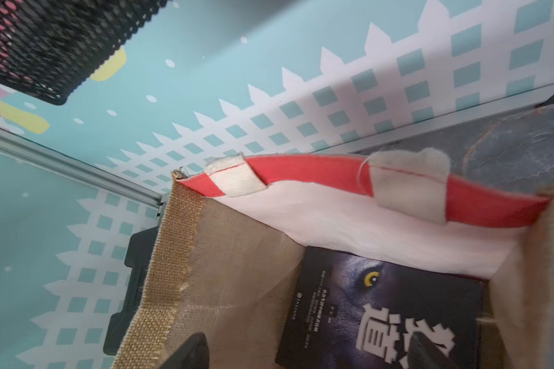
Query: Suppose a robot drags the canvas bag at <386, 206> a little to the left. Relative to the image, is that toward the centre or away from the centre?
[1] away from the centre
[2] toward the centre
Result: 2
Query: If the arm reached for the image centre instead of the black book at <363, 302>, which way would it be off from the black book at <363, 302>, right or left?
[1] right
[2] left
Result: 2
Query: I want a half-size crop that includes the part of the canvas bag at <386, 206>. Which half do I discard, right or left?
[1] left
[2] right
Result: 1
